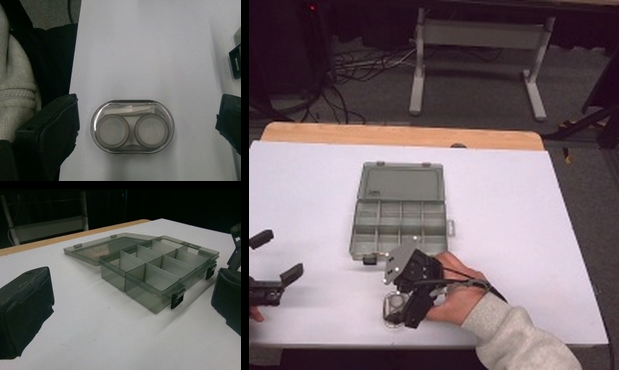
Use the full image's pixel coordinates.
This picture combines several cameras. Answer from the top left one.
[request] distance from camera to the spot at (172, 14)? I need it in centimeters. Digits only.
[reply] 17.3
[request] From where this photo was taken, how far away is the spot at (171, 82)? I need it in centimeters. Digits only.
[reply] 15.1
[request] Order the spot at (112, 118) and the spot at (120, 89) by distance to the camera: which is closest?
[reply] spot at (112, 118)
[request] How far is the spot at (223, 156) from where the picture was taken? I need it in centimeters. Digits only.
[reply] 12.8
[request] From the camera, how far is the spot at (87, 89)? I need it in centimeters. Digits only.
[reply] 15.7
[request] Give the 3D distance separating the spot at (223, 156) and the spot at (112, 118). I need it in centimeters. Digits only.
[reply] 9.7
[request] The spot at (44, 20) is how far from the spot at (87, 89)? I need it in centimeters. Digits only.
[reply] 100.4
